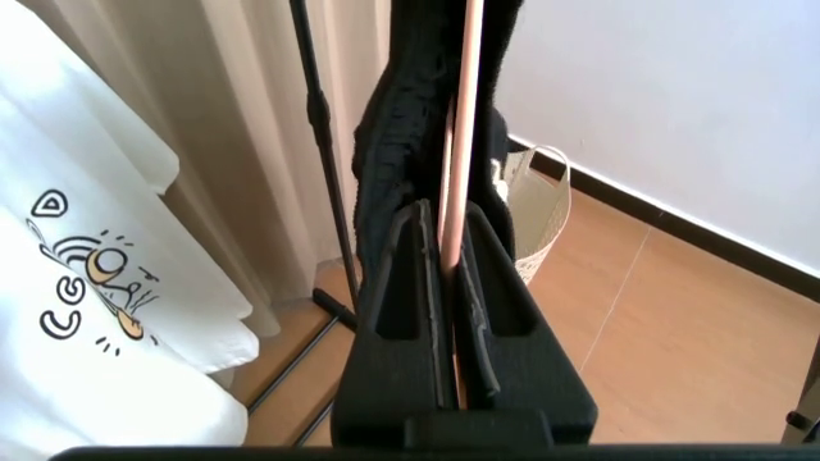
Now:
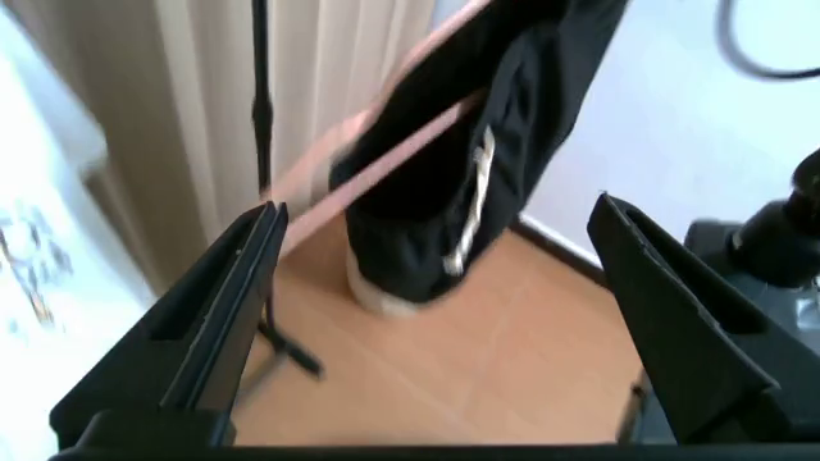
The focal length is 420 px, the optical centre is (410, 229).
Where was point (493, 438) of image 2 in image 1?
[605, 437]
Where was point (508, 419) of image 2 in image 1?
[620, 416]
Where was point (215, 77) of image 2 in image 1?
[280, 81]
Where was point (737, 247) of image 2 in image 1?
out of view
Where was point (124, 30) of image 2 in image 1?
[185, 48]
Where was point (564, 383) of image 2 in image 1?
[689, 376]
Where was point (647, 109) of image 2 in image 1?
[788, 38]
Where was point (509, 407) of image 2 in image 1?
[621, 403]
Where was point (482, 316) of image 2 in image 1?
[584, 302]
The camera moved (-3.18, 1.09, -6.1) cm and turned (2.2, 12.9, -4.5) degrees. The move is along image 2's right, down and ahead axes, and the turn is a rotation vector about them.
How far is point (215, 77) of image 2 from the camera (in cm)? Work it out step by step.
In image 1: (280, 81)
Lens distortion: small
With the camera's turn undone = (280, 81) rotated by (-2.2, -12.9, 4.5) degrees = (183, 71)
Disparity in x = 183 - 215 = -32 px
Pixels from centre = 183 - 410 = -227 px
Depth = (focal length * move right - pixels from centre * move ahead) / disparity = (420 * (-3.18) - (-227) * (-6.1)) / (-32) = (-1335.6 - 1384.7) / (-32) = -2720.3 / (-32) = 85.0 cm
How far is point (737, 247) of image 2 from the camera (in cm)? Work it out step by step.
In image 1: out of view, so can't triangulate
Depth by eye ≈ 49.5 cm
